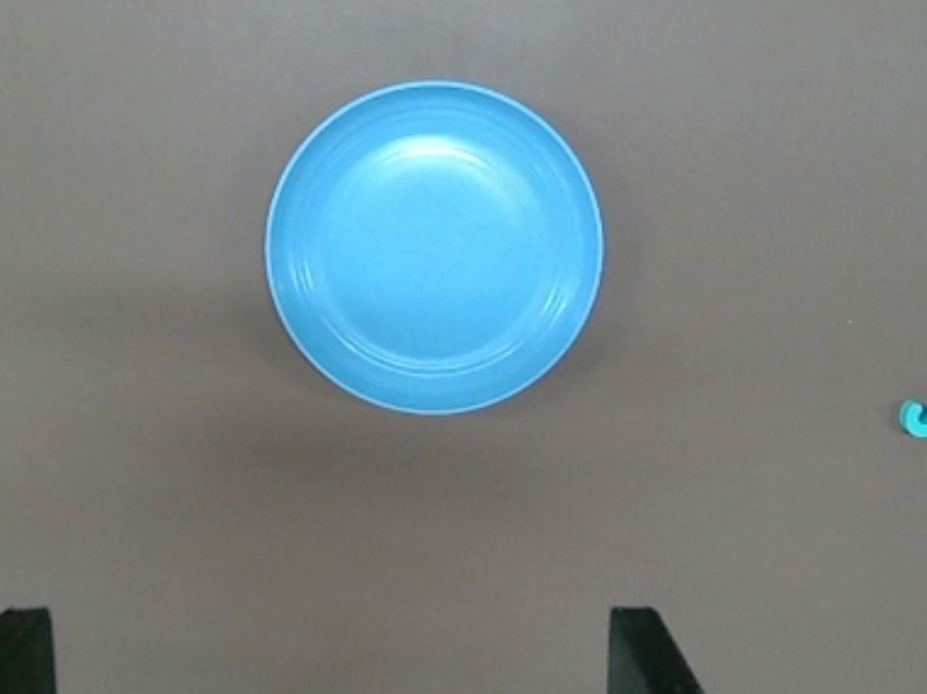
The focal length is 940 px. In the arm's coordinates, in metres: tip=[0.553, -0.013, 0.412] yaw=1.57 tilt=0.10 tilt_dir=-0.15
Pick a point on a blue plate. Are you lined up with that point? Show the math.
Blue plate: pixel (435, 246)
Where the gripper would land: (386, 246)
Offset right in the image ≈ 0.030 m
Offset up in the image ≈ 0.000 m
Image right, in the arm's axes = (cos(yaw), sin(yaw)) = (cos(1.57), sin(1.57)) = (0.001, 1.000)
Image up, in the arm's axes = (-sin(yaw), cos(yaw)) = (-1.000, 0.001)
Move = offset right × image right + offset up × image up = 0.030 × (0.001, 1.000) + 0.000 × (-1.000, 0.001) = (0.000, 0.030) m
Goal = tip + move = (0.553, -0.013) + (0.000, 0.030) = (0.553, 0.017) m
Distance to move = √(0.000² + 0.030²) = 0.030 m
Lined up (within 0.02 m)? 0.030 ≥ 0.02, so no
